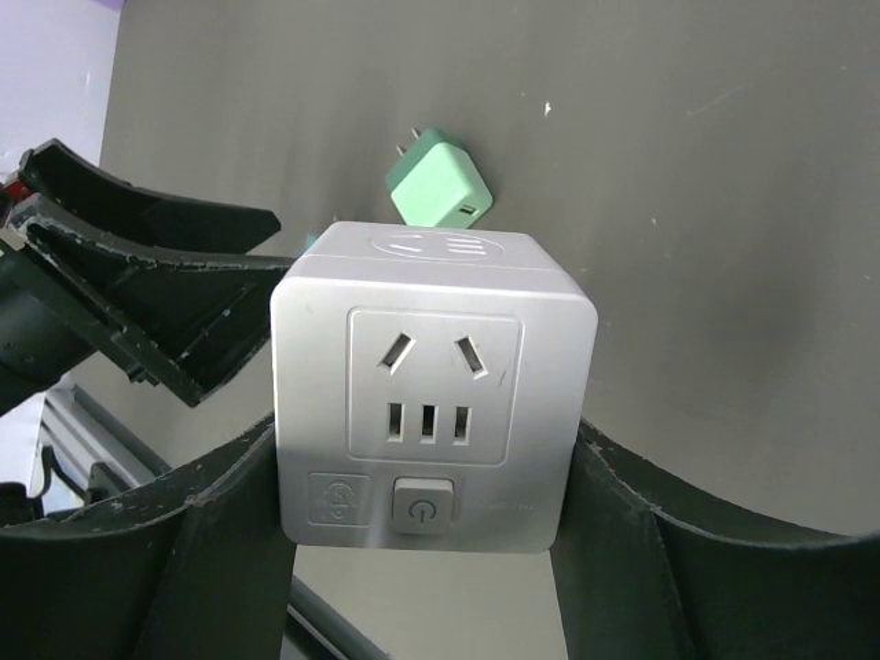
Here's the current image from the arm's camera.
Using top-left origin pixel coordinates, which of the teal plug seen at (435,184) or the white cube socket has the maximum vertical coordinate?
The white cube socket.
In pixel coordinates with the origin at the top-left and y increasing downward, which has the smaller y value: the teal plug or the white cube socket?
The teal plug.
